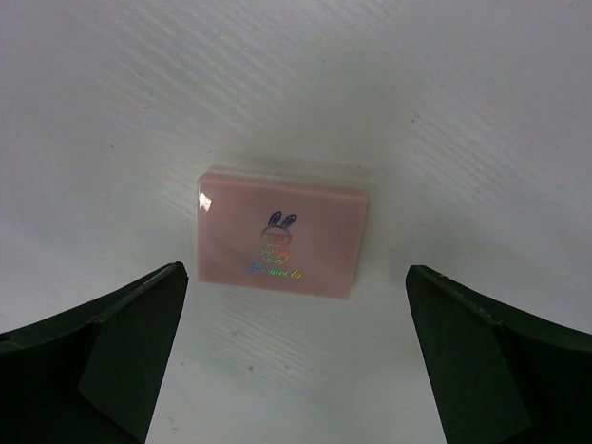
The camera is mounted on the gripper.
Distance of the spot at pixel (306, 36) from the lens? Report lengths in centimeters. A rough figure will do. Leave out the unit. 14
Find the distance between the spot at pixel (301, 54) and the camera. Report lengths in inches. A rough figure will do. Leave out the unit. 6
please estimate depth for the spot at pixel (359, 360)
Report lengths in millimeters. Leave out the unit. 203
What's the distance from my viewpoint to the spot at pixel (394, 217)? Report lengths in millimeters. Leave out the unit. 170
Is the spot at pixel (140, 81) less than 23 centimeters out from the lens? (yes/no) yes
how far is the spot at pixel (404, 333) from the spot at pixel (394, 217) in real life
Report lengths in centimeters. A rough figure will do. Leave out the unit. 7
